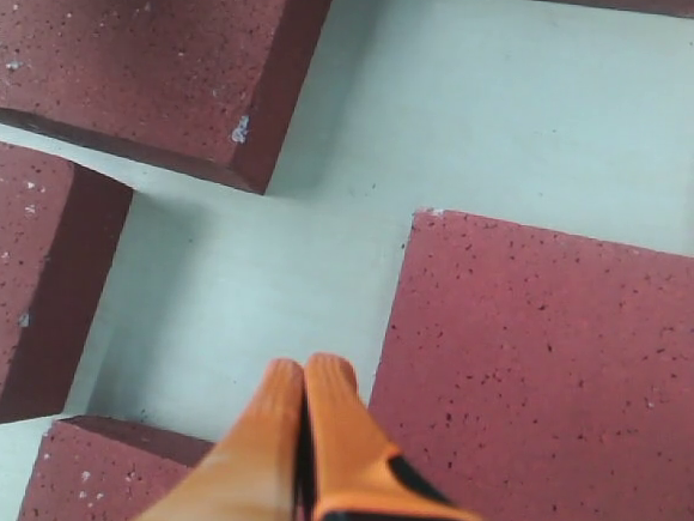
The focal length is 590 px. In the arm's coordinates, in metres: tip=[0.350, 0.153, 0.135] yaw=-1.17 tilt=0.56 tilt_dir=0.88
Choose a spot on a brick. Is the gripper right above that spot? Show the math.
Brick: pixel (25, 224)
Going straight down, the gripper lands at: (379, 367)
Gap right in the image ≈ -0.160 m
Gap up in the image ≈ 0.057 m
Image right, in the arm's axes = (cos(yaw), sin(yaw)) = (cos(-1.17), sin(-1.17)) = (0.390, -0.921)
Image up, in the arm's axes = (-sin(yaw), cos(yaw)) = (0.921, 0.390)
Move = gap right × image right + gap up × image up = -0.160 × (0.390, -0.921) + 0.057 × (0.921, 0.390) = (-0.010, 0.170) m
New position = tip + move = (0.350, 0.153) + (-0.010, 0.170) = (0.340, 0.323) m
Distance to move = √((-0.010)² + 0.170²) = 0.170 m
Lined up (within 0.02 m)? 0.170 ≥ 0.02, so no
